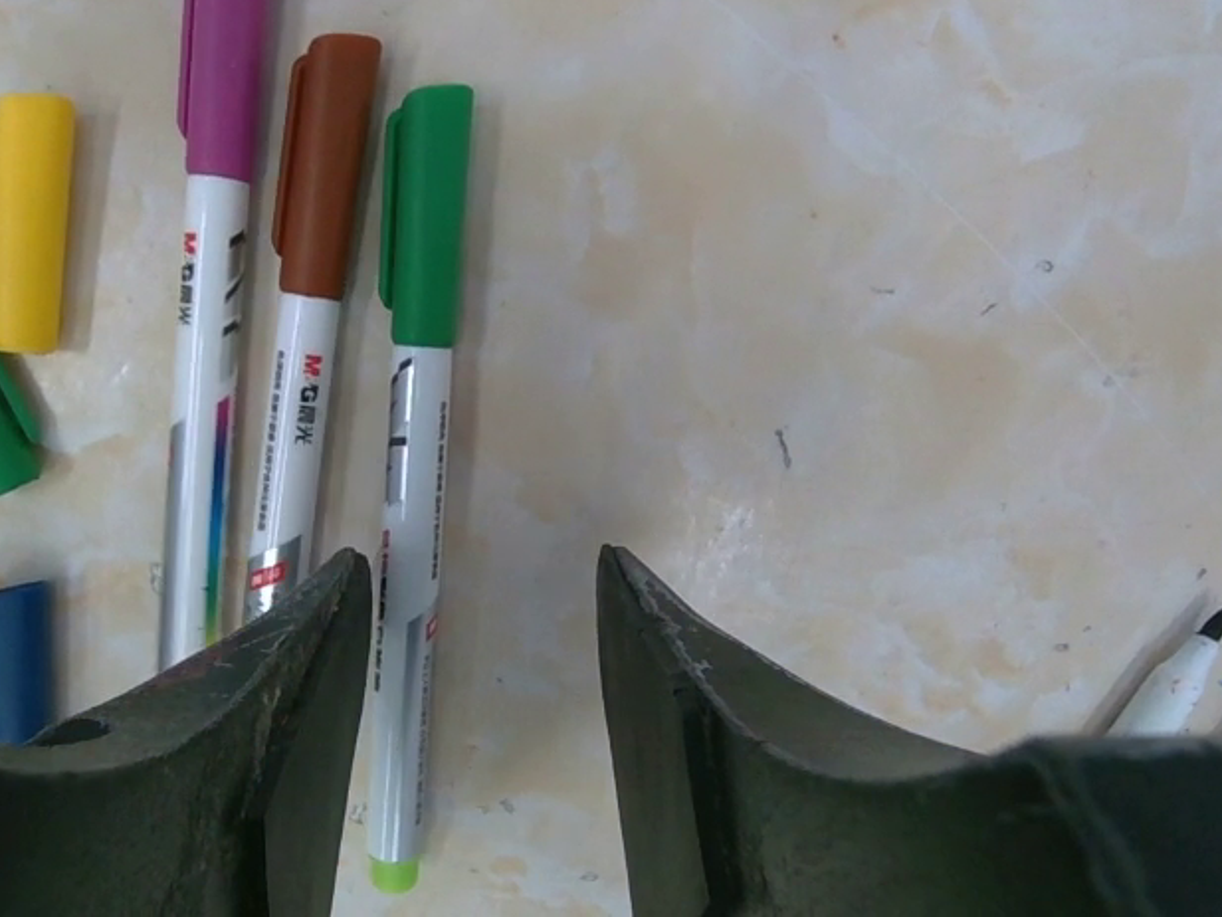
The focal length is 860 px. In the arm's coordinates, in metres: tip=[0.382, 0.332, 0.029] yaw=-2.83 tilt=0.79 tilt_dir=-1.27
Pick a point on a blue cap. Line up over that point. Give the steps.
Blue cap: at (8, 611)
Spot straight below the gripper: (485, 556)
Offset right in the picture ≈ -0.082 m
Offset up in the picture ≈ -0.008 m
Picture right, in the arm's axes = (cos(yaw), sin(yaw)) = (cos(-2.83), sin(-2.83)) = (-0.952, -0.307)
Picture up, in the arm's axes = (-sin(yaw), cos(yaw)) = (0.307, -0.952)
Move = offset right × picture right + offset up × picture up = -0.082 × (-0.952, -0.307) + (-0.008) × (0.307, -0.952) = (0.076, 0.033) m
New position = tip + move = (0.382, 0.332) + (0.076, 0.033) = (0.458, 0.365) m
Distance to move = √(0.076² + 0.033²) = 0.083 m
Already lined up (within 0.02 m)? 0.083 ≥ 0.02, so no
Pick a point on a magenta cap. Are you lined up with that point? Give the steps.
Magenta cap: at (224, 16)
Spot straight below the gripper: (485, 556)
Offset right in the picture ≈ -0.041 m
Offset up in the picture ≈ 0.088 m
Picture right, in the arm's axes = (cos(yaw), sin(yaw)) = (cos(-2.83), sin(-2.83)) = (-0.952, -0.307)
Picture up, in the arm's axes = (-sin(yaw), cos(yaw)) = (0.307, -0.952)
Move = offset right × picture right + offset up × picture up = -0.041 × (-0.952, -0.307) + 0.088 × (0.307, -0.952) = (0.066, -0.071) m
New position = tip + move = (0.382, 0.332) + (0.066, -0.071) = (0.448, 0.261) m
Distance to move = √(0.066² + (-0.071)²) = 0.097 m
Lined up (within 0.02 m)? 0.097 ≥ 0.02, so no
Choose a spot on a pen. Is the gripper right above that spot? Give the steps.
Pen: at (428, 129)
Spot straight below the gripper: (485, 556)
Offset right in the picture ≈ -0.009 m
Offset up in the picture ≈ 0.071 m
Picture right, in the arm's axes = (cos(yaw), sin(yaw)) = (cos(-2.83), sin(-2.83)) = (-0.952, -0.307)
Picture up, in the arm's axes = (-sin(yaw), cos(yaw)) = (0.307, -0.952)
Move = offset right × picture right + offset up × picture up = -0.009 × (-0.952, -0.307) + 0.071 × (0.307, -0.952) = (0.030, -0.065) m
New position = tip + move = (0.382, 0.332) + (0.030, -0.065) = (0.412, 0.267) m
Distance to move = √(0.030² + (-0.065)²) = 0.072 m
Lined up (within 0.02 m)? 0.072 ≥ 0.02, so no
